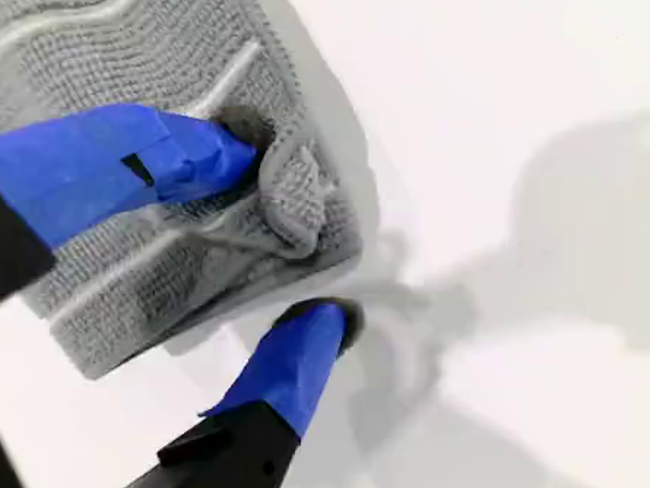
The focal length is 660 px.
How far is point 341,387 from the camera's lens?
0.17 m

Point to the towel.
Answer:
(72, 15)

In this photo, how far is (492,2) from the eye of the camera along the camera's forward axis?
0.417ft

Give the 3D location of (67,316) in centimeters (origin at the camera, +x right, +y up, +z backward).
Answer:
(-6.1, -1.7, -16.3)

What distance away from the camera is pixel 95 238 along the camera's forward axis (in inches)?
6.21

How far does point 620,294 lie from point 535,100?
1.89 inches

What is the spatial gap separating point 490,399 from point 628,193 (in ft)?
0.20

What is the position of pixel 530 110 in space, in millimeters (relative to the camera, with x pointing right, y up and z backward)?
(42, 28, -133)

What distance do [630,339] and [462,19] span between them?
8.1 centimetres

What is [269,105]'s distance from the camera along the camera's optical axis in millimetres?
141

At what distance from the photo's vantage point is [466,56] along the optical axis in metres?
0.13

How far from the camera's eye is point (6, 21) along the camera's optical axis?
14.2 centimetres

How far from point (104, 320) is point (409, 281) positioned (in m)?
0.07

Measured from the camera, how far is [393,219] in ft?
0.50

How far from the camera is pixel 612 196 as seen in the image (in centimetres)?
13.5
